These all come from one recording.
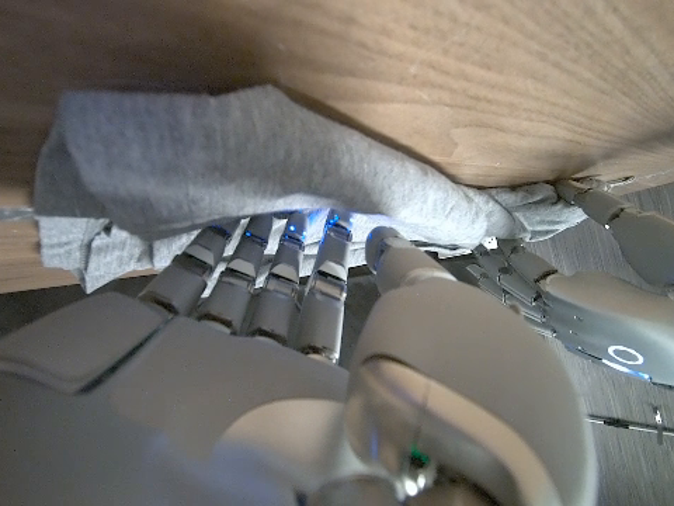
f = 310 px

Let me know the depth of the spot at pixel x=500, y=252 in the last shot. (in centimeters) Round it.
33 centimetres
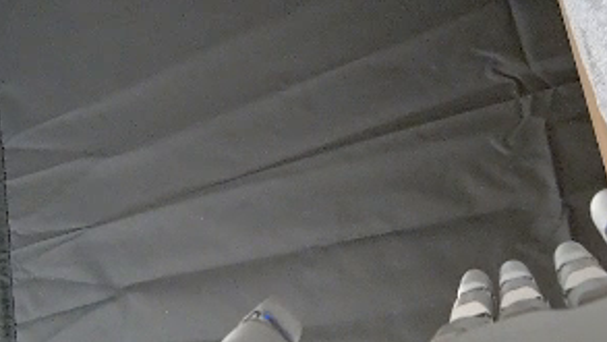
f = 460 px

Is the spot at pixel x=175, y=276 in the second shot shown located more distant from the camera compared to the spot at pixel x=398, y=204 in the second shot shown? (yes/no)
yes
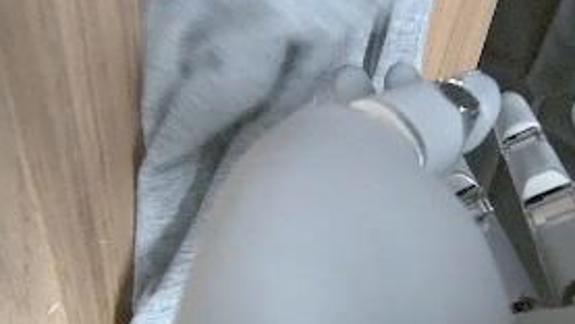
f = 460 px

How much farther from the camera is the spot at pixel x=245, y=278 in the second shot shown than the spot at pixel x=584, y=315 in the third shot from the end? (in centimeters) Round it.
32 centimetres
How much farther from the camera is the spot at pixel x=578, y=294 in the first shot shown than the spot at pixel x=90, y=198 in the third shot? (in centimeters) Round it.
7 centimetres
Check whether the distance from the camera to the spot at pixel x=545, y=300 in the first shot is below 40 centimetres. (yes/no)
yes
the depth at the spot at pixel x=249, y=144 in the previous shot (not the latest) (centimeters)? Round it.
60 centimetres
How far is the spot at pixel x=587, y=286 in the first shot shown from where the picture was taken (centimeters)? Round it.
26 centimetres
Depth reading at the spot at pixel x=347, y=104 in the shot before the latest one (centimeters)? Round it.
55 centimetres
